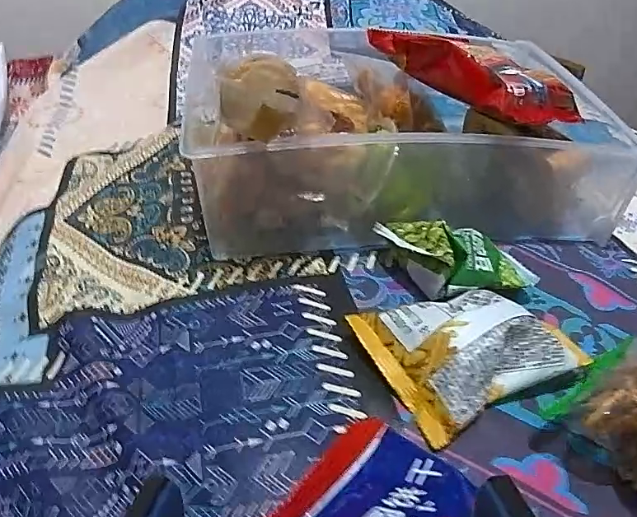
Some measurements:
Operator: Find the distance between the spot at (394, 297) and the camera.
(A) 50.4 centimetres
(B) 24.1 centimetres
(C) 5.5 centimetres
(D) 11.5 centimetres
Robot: B
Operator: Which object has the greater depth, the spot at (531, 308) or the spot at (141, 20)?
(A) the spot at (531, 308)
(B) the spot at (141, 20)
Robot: B
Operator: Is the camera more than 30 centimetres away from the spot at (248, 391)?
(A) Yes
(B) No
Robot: B
